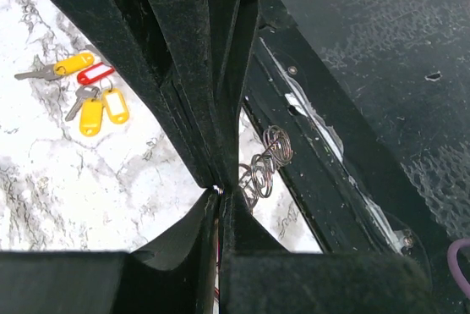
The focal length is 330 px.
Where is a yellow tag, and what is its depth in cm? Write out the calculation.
Location: (93, 107)
Edge pixels: (81, 116), (101, 118)
Span in pixels = √((101 − 81)² + (118 − 116)²) = 20 px
True span ≈ 2.3 cm
Depth = focal length × true span / span in pixels = 330 × 2.3 / 20 = 37.9 cm
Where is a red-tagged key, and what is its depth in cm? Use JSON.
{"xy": [101, 70], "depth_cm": 40.3}
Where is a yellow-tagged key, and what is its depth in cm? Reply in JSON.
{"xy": [112, 97], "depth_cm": 38.5}
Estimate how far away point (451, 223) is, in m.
0.351
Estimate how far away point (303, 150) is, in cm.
37.8
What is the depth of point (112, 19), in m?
0.090
